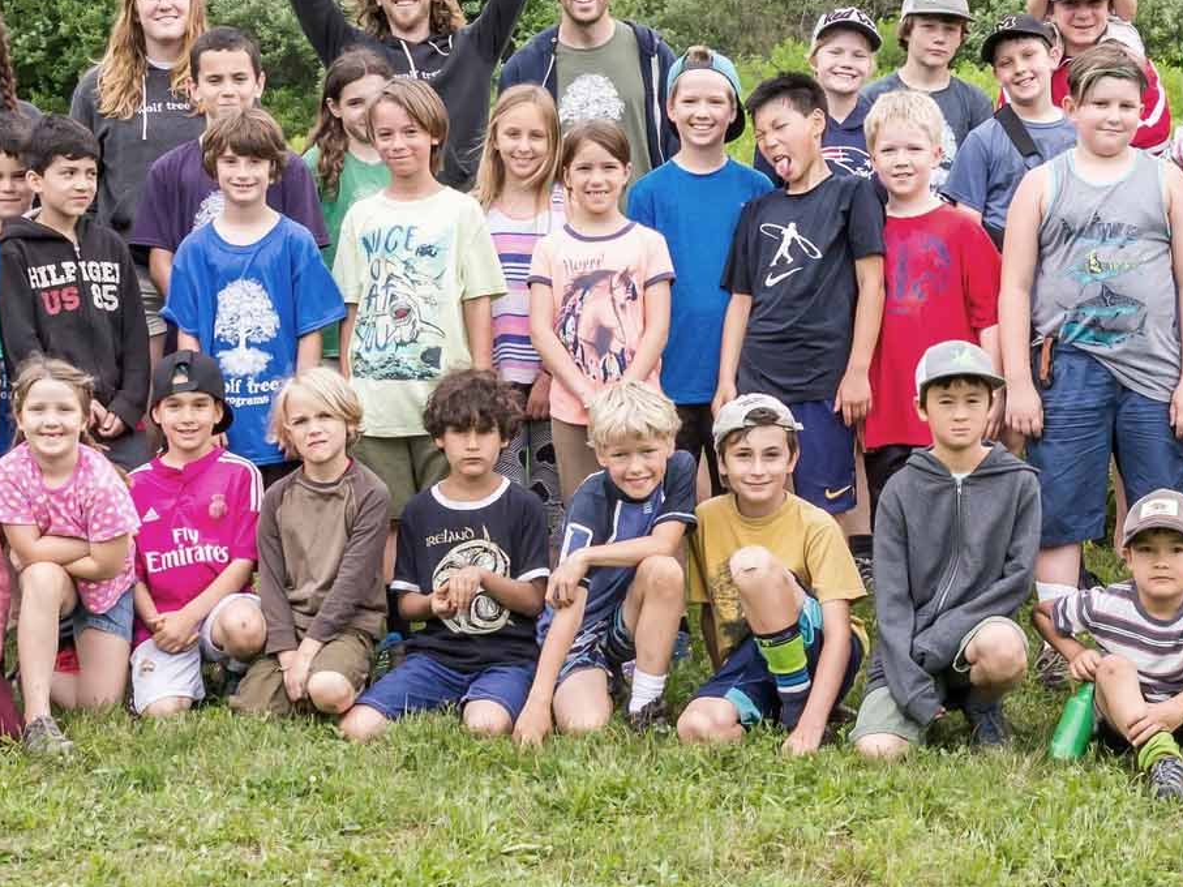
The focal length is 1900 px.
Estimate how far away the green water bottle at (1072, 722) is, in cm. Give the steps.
Opposite edges: (1090, 683), (1062, 762)
Physical span ≈ 23.6 cm
Span in pixels = √((1090 − 1062)² + (762 − 683)²) = 84 px
Distance from the camera = focal length × physical span ÷ span in pixels = 1900 × 23.6 ÷ 84 = 533.8 cm
